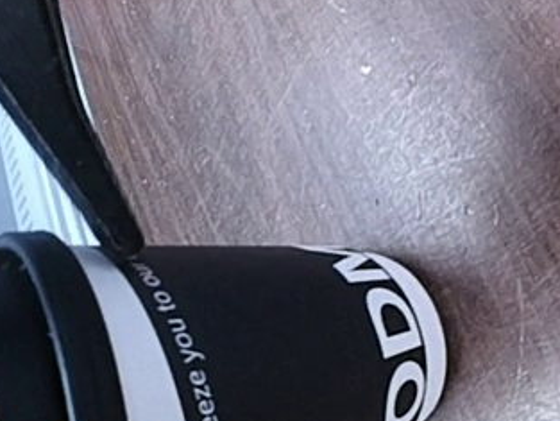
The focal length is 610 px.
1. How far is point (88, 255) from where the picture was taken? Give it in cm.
11.0
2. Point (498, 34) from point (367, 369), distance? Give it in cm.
9.8
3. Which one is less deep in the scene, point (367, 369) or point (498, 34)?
point (367, 369)
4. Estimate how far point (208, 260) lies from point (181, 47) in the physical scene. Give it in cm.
16.4
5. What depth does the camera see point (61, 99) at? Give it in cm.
9.4
